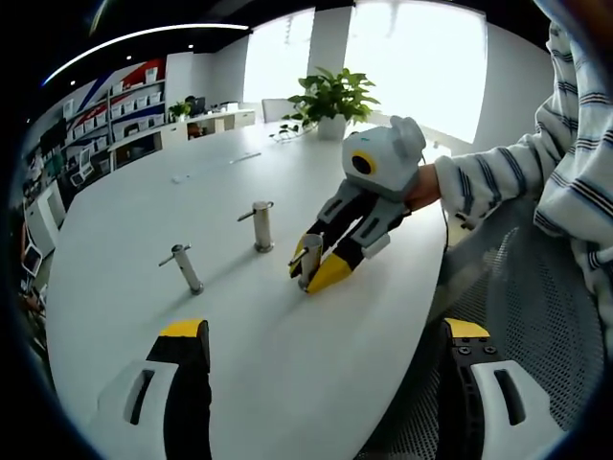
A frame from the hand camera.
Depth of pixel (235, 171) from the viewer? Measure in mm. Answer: Estimated at 469 millimetres.
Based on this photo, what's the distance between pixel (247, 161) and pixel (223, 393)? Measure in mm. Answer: Around 557 millimetres.
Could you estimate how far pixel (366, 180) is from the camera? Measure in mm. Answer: Close to 203 millimetres.
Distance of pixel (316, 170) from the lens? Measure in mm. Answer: It's about 509 millimetres away.
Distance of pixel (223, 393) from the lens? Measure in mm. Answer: It's about 116 millimetres away.
